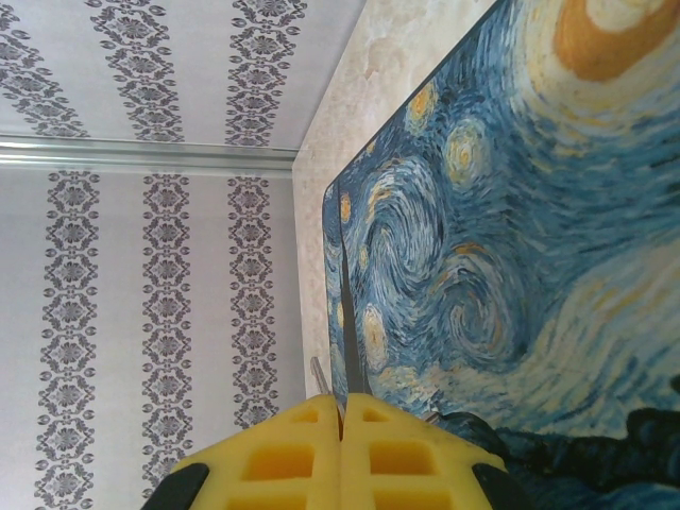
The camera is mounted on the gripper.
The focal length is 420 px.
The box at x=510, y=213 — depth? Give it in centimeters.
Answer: 8.0 centimetres
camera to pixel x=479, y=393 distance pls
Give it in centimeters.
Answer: 8.9 centimetres
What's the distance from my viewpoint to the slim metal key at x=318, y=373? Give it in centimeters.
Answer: 54.6 centimetres
